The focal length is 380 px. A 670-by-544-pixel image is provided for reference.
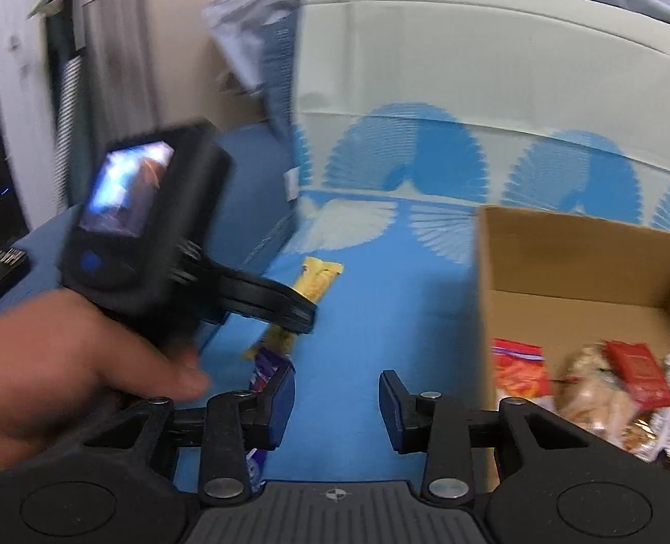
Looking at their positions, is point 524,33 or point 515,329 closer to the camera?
point 515,329

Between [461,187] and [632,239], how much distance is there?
0.314 metres

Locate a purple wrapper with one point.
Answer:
(267, 371)

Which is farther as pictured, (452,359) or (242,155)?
(242,155)

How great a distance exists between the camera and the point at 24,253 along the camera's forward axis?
239mm

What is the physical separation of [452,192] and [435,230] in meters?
0.073

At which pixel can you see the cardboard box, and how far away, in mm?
(571, 261), 358 mm

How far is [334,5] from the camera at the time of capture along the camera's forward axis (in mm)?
551

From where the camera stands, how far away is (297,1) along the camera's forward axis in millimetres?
572

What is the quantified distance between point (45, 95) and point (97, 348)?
38.96 inches

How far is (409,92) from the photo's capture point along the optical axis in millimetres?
566

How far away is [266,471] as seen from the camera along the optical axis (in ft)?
0.878

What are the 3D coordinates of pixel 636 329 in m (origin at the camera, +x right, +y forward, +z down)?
(0.336, 0.323, 0.060)

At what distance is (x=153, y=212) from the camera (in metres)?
0.135

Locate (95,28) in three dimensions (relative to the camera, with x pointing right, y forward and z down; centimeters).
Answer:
(-47.8, 53.2, -49.4)

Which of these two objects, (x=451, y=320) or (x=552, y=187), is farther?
(x=552, y=187)

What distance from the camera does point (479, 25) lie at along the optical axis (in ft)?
1.626

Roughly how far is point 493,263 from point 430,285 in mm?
102

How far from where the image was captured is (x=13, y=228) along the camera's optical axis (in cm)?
77.0
